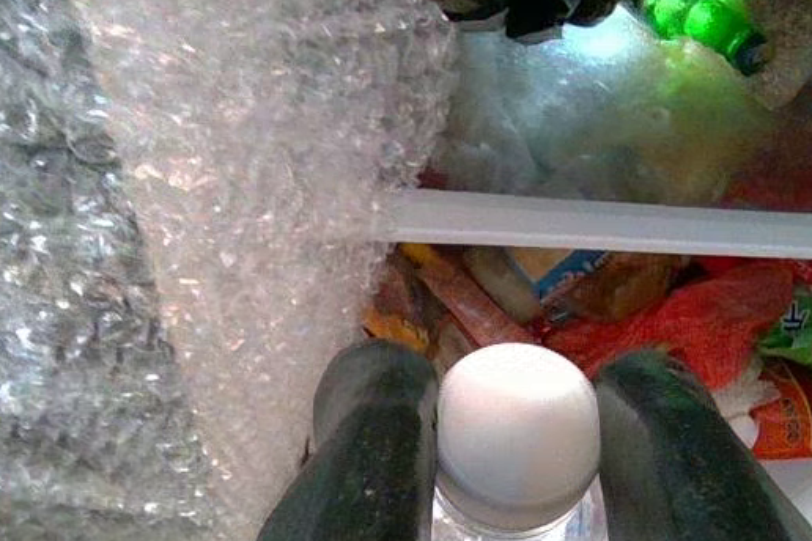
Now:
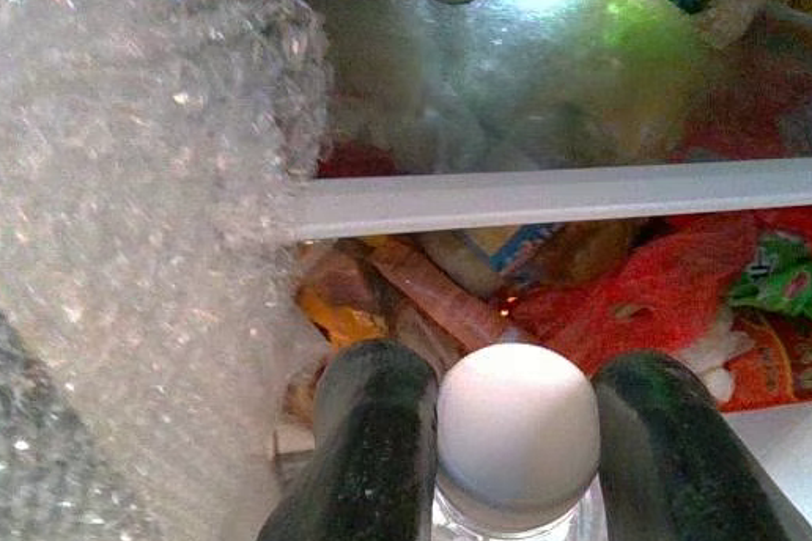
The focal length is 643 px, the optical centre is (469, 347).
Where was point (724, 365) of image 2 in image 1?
[750, 412]
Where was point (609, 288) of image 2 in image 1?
[645, 326]
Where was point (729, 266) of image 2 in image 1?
[763, 315]
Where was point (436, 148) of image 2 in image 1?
[490, 177]
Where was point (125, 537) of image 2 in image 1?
[198, 491]
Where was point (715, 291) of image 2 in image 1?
[747, 339]
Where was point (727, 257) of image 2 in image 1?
[762, 306]
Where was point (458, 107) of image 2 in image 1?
[515, 140]
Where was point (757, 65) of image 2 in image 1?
[804, 128]
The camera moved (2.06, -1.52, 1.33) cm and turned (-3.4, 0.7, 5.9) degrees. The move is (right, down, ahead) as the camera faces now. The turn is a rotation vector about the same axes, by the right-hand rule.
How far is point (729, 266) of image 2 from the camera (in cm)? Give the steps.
Match in image 1: (763, 315)
Lens distortion: small
Without the rotation = (763, 315) rotated by (3.4, -0.7, -5.9) degrees = (749, 247)
Shift in x = 749 - 729 = 20 px
Pixels from centre = 749 - 469 = 280 px
Depth = (focal length · move right - pixels from centre · move ahead) / shift = (643 · 2.06 - 280 · 1.33) / 20 = (1324.58 - 372.4) / 20 = 952.18 / 20 = 47.6 cm
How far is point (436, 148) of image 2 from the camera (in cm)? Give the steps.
Match in image 1: (490, 177)
Lens distortion: small
Without the rotation = (490, 177) rotated by (3.4, -0.7, -5.9) degrees = (463, 135)
Shift in x = 463 - 436 = 27 px
Pixels from centre = 463 - 469 = -6 px
Depth = (focal length · move right - pixels from centre · move ahead) / shift = (643 · 2.06 - (-6) · 1.33) / 27 = (1324.58 - (-7.98)) / 27 = 1332.56 / 27 = 49.4 cm
